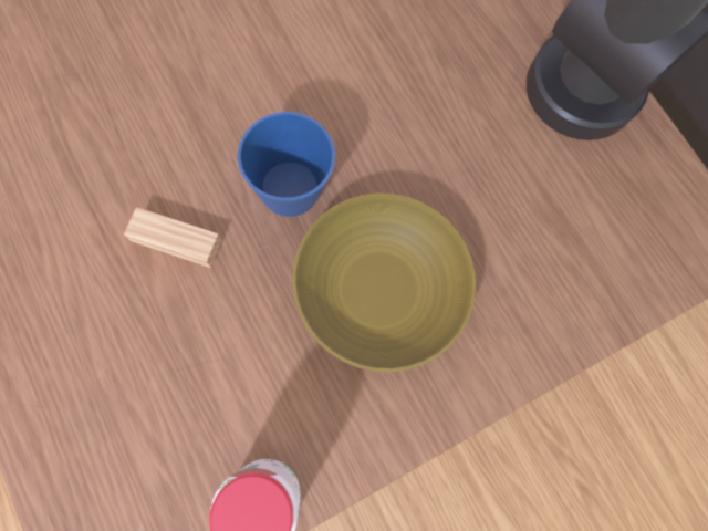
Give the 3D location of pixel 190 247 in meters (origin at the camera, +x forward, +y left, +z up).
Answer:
(0.551, 0.161, 0.018)

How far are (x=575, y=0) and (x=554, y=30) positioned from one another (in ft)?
0.131

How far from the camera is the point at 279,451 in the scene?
1.736 feet

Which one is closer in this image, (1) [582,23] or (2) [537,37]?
(1) [582,23]

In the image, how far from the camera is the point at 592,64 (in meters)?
0.556

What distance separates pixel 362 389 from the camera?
550mm

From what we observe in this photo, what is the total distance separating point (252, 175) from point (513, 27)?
367 mm

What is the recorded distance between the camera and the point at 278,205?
535 mm

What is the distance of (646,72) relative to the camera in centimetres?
51.5

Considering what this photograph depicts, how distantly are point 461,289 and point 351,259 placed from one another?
115 mm

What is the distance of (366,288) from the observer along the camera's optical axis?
0.573 metres

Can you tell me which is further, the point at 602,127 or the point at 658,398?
the point at 658,398

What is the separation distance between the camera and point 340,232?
0.570 metres

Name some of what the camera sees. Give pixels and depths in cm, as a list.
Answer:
- block (173, 237): 55.3 cm
- cup (287, 162): 60.2 cm
- bowl (384, 282): 57.5 cm

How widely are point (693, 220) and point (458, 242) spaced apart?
0.276m

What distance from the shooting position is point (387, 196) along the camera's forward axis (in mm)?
558

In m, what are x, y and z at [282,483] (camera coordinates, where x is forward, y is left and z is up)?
(0.420, 0.054, -0.164)

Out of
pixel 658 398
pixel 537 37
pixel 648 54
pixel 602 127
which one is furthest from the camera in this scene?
pixel 658 398
